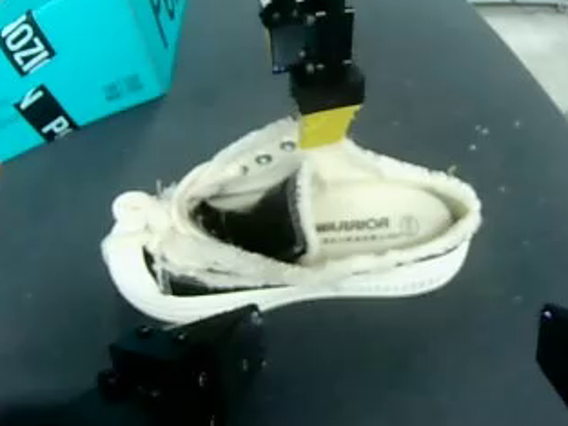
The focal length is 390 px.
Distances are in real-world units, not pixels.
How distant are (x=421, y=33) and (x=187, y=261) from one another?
14.42 inches

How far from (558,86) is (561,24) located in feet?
1.952

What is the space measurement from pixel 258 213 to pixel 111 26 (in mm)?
247

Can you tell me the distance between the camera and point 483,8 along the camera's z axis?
157.9cm

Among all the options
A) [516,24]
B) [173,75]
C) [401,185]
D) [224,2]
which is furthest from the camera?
[516,24]

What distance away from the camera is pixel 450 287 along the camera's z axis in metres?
0.249

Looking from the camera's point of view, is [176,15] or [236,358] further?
[176,15]

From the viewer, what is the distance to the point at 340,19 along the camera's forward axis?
12.9cm

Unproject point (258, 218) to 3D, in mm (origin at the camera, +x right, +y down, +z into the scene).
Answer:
(-17, 4, 261)

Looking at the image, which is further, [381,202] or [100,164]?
[100,164]

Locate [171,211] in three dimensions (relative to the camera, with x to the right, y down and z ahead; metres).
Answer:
(-0.069, 0.000, 0.226)

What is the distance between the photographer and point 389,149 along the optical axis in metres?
0.317

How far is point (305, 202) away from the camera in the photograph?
20.3 centimetres

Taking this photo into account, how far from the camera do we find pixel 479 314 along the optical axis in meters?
0.233

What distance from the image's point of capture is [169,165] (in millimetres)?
356

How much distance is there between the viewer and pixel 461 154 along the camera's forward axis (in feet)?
0.987

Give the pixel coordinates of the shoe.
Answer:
(298, 232)

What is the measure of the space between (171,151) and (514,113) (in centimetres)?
33.9
